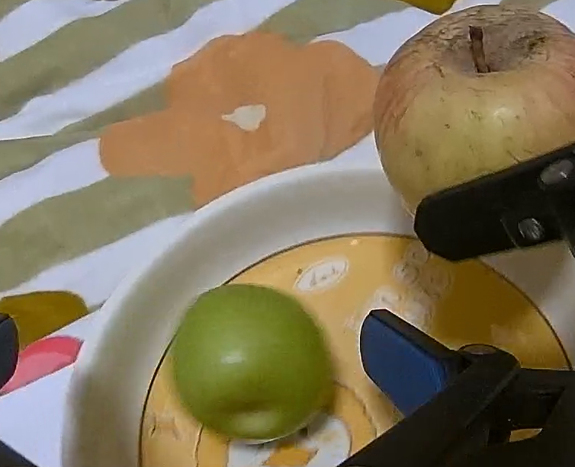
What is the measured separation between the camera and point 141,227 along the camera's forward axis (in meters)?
0.48

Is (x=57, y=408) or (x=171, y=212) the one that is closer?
(x=57, y=408)

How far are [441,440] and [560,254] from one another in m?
0.15

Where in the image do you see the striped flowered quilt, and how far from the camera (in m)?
[45,88], 0.598 m

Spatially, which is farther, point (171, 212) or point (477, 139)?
point (171, 212)

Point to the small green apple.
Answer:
(252, 374)

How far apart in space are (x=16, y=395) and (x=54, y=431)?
0.03m

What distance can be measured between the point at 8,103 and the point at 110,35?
0.15 meters

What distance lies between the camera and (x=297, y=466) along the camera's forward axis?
18.7 cm

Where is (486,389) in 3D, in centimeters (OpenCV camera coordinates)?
(3.4, 2.6, 9.0)

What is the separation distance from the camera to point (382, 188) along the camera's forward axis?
0.23 metres

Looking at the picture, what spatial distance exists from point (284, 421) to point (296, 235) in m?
0.09

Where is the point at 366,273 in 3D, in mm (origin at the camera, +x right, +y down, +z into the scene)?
(32, 16, 228)

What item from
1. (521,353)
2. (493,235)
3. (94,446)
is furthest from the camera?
(521,353)

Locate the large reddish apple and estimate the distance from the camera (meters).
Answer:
(491, 96), 0.127 meters

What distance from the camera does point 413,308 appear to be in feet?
0.72

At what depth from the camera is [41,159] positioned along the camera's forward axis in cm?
54.4

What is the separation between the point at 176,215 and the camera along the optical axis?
1.595 feet

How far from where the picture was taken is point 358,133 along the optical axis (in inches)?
21.09

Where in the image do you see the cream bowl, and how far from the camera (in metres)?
(114, 324), 0.195 metres

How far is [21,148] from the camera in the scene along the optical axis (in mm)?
559
